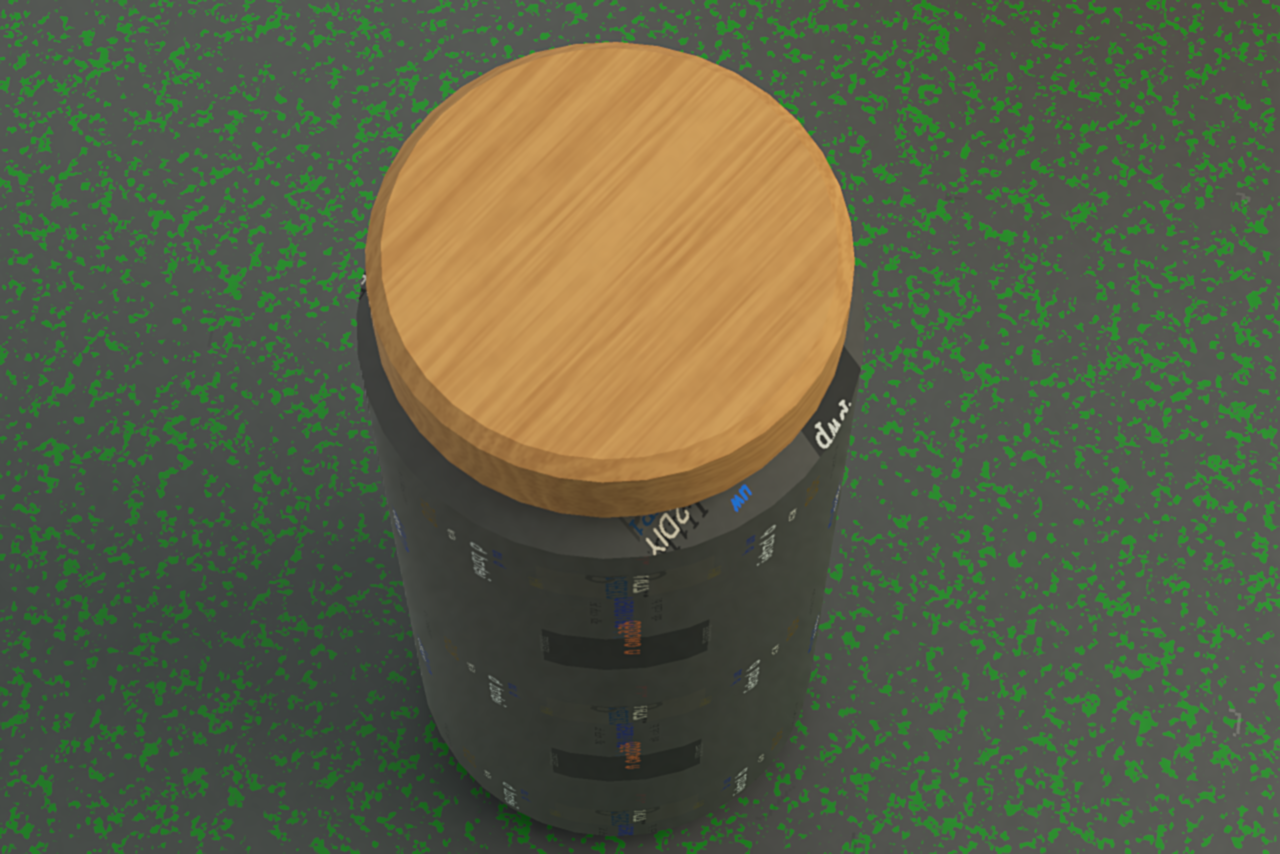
Q: Estimate depth: the jar @ (612, 424).
[a] 28 in
[b] 14 in
A: [b]
Q: For this image, determine the depth of pixel (826, 191).
[a] 3 in
[b] 8 in
[c] 14 in
[d] 5 in
A: [c]
Q: What distance separates pixel (456, 751) from the camera?
[a] 5 in
[b] 10 in
[c] 3 in
[d] 19 in
A: [d]
Q: what's the real distance pixel (454, 85) to the jar @ (612, 424)
[a] 3 in
[b] 8 in
[c] 5 in
[d] 2 in
A: [b]
Q: I want to know how far pixel (65, 89) is from the camera.
[a] 10 in
[b] 21 in
[c] 4 in
[d] 46 in
A: [b]
Q: Estimate the true distance between pixel (486, 346) and pixel (807, 486).
[a] 2 in
[b] 4 in
A: [a]
Q: what is distance between pixel (735, 396) and pixel (456, 751)
[a] 2 in
[b] 3 in
[c] 6 in
[d] 1 in
A: [c]
Q: What distance is pixel (807, 486) from the camera at?
[a] 23 in
[b] 15 in
[c] 37 in
A: [b]
